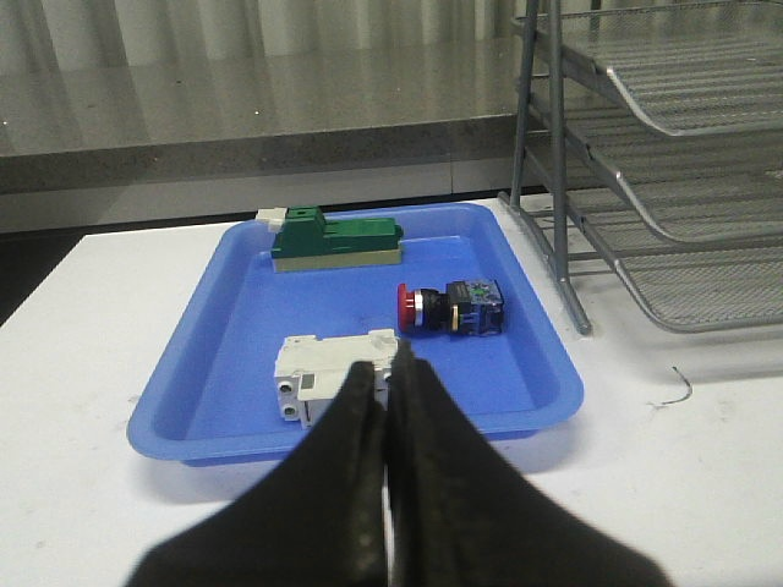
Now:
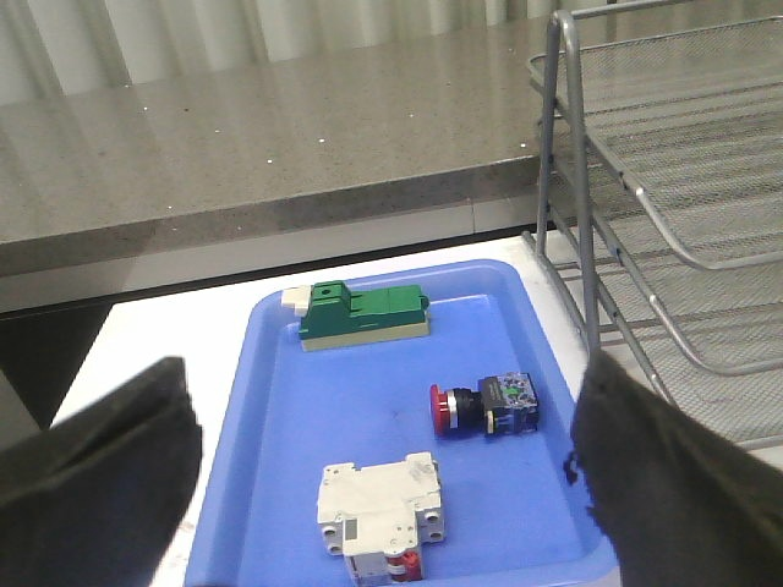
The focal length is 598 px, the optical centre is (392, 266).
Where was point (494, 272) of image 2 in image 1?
[469, 213]
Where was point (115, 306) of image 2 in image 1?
[87, 236]
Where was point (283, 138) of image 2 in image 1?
[271, 100]
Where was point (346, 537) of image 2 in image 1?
[302, 387]
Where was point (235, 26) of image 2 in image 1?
[234, 20]
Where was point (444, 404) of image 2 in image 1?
[411, 301]
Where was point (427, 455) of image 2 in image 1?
[390, 331]
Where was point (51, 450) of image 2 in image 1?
on the gripper
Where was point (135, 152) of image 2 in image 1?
[123, 106]
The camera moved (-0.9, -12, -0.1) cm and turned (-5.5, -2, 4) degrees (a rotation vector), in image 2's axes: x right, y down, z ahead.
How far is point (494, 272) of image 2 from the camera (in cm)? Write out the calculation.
Match in image 1: (469, 213)
Lens distortion: small
With the camera's turn undone = (469, 213) rotated by (5.5, 2, -4) degrees = (486, 148)
Shift in y = 148 - 272 = -124 px
Pixels from centre = 148 - 266 = -118 px
Depth = (focal length × move down - pixels from centre × move ahead) / shift = (598 × (-12) - (-118) × (-0.1)) / (-124) = (-7176 - 11.8) / (-124) = -7187.8 / (-124) = 58.0 cm
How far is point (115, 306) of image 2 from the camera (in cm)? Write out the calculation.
Match in image 1: (87, 236)
Lens distortion: small
With the camera's turn undone = (87, 236) rotated by (5.5, 2, -4) degrees = (107, 200)
Shift in y = 200 - 306 = -106 px
Pixels from centre = 200 - 266 = -66 px
Depth = (focal length × move down - pixels from centre × move ahead) / shift = (598 × (-12) - (-66) × (-0.1)) / (-106) = (-7176 - 6.6) / (-106) = -7182.6 / (-106) = 67.8 cm
